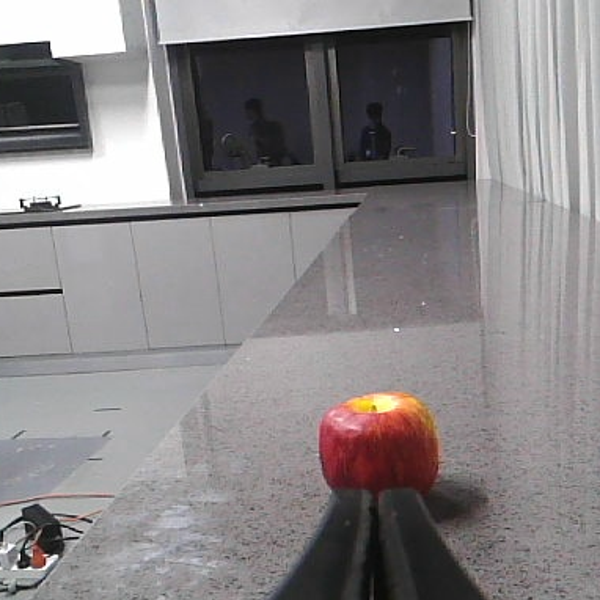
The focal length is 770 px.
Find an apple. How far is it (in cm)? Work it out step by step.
Position in the image: (380, 443)
Edges: (319, 442), (439, 442)
Apparent span = 439 − 319 = 120 px
Real span ≈ 6.8 cm
Distance = focal length × real span ÷ apparent span = 770 × 6.8 ÷ 120 = 43.6 cm
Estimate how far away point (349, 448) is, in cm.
42.9
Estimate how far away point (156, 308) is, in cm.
405.0
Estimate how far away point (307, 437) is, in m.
0.594
